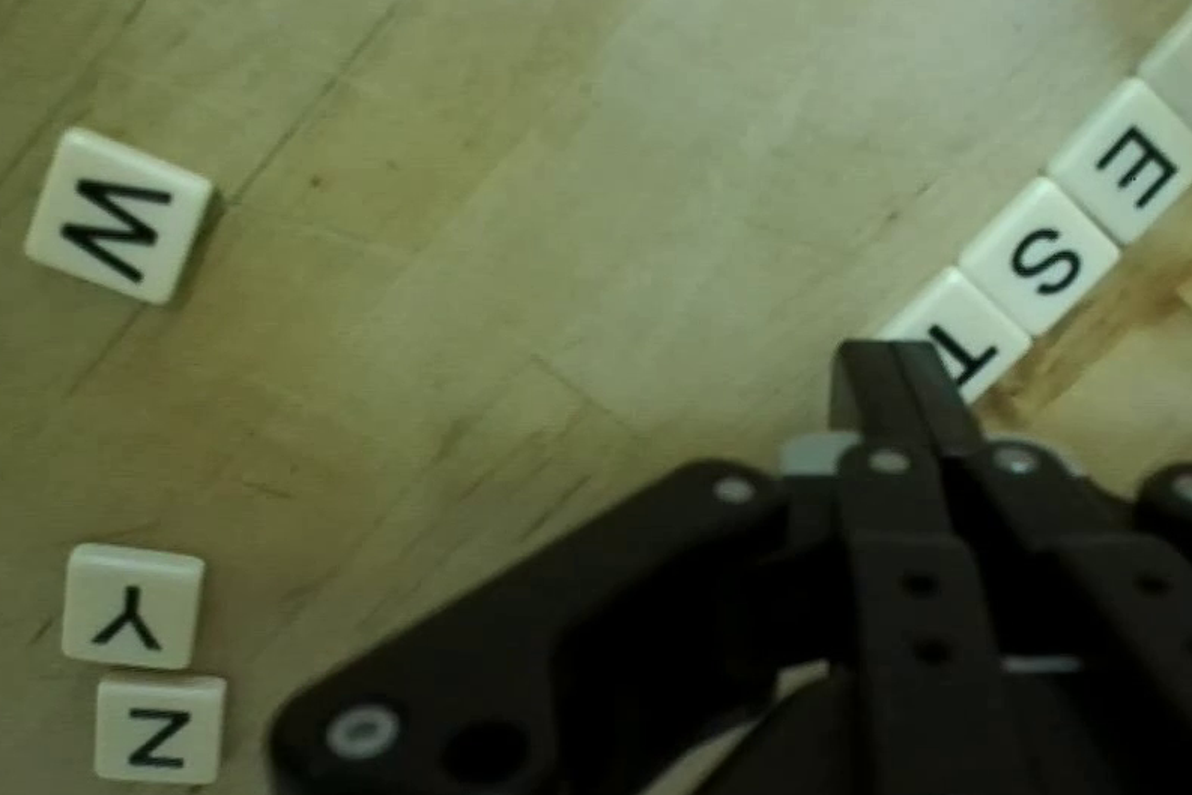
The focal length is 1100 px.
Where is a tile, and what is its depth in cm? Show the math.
Location: (124, 205)
Opposite edges: (93, 281), (142, 152)
Size in the image = sqrt((142 - 93)**2 + (281 - 152)**2) = 138 px
Real size ~ 1.9 cm
Depth = focal length * real size / size in the image = 1100 * 1.9 / 138 = 15.1 cm
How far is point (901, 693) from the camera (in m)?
0.082
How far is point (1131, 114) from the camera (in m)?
0.162
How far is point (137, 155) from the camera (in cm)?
14.4
